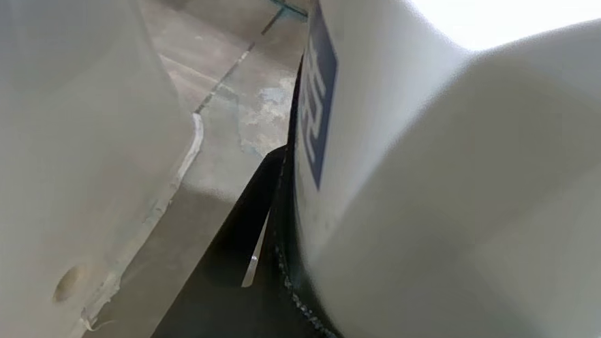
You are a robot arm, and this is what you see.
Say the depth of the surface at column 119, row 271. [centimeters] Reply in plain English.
The distance from the camera to the surface at column 119, row 271 is 27.1 centimeters.
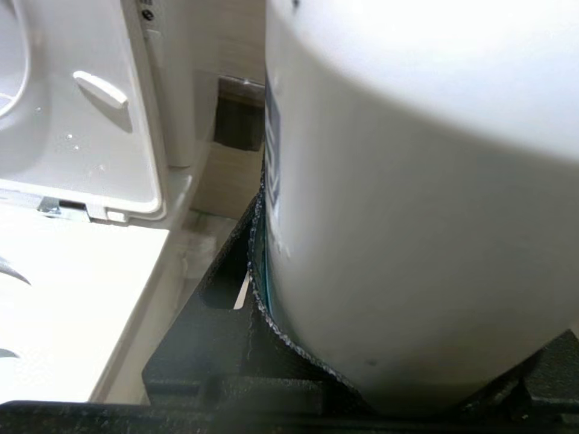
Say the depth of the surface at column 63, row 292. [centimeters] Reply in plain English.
The distance from the camera to the surface at column 63, row 292 is 44.9 centimeters.
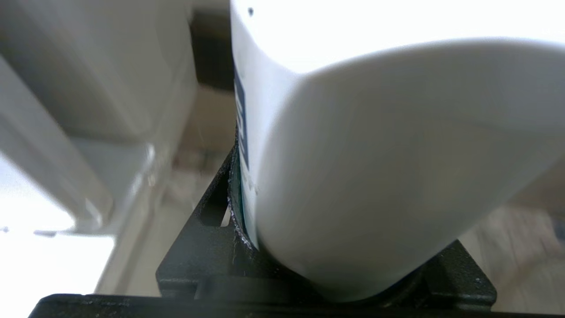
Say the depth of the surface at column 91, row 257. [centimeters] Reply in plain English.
The distance from the camera to the surface at column 91, row 257 is 23.4 centimeters.
